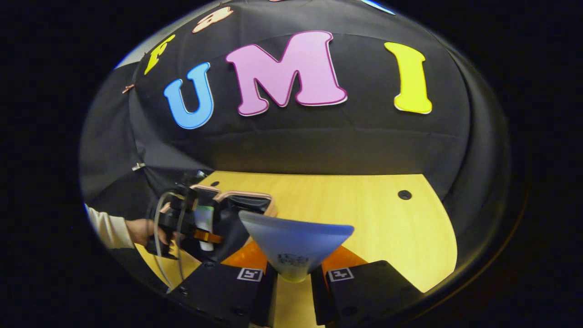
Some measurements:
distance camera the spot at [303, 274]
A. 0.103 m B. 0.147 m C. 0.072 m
C
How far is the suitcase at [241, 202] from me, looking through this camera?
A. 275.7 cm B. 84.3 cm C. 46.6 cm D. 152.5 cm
C
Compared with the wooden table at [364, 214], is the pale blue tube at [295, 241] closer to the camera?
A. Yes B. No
A
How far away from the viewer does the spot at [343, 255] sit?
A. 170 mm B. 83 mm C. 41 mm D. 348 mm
B
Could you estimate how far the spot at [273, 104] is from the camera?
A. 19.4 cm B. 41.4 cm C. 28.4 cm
B
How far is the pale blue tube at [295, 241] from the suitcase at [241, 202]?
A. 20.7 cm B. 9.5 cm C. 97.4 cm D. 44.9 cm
D
